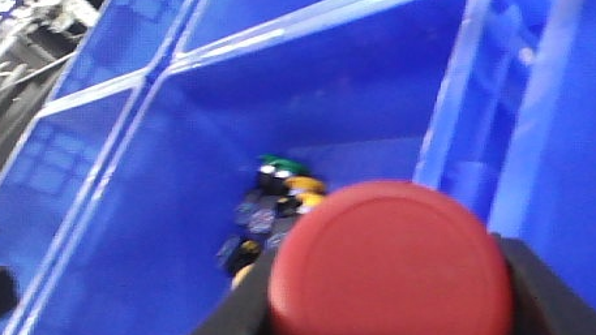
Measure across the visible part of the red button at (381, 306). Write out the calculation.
Physical span: about 3.4 cm
Endpoints: (272, 322), (510, 288)
Apparent span = sqrt((510 - 272)^2 + (322 - 288)^2) = 240 px
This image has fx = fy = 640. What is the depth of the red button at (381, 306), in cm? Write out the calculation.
Distance from the camera = focal length * physical span / apparent span = 640 * 3.4 / 240 = 9.1 cm
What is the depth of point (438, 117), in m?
0.30
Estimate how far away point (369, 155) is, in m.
0.59
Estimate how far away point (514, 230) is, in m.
0.24
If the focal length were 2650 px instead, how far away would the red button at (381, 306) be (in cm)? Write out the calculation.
Distance from the camera = focal length * physical span / apparent span = 2650 * 3.4 / 240 = 37.5 cm
